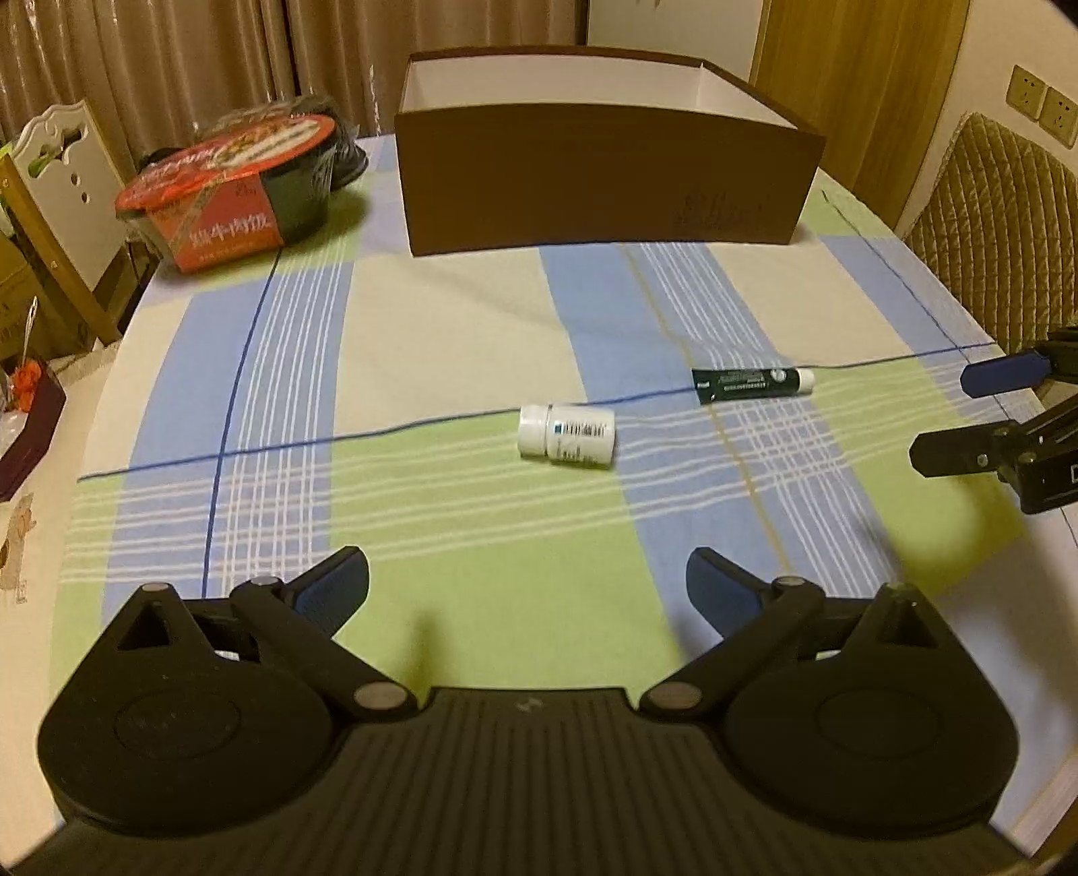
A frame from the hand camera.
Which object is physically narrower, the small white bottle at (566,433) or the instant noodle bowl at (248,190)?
small white bottle

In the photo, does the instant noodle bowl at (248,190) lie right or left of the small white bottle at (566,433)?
left

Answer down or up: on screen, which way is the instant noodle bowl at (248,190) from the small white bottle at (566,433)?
up

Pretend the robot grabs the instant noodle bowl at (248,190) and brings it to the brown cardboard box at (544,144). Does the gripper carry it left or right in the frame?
right

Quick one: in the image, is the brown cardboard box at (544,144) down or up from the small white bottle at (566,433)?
up

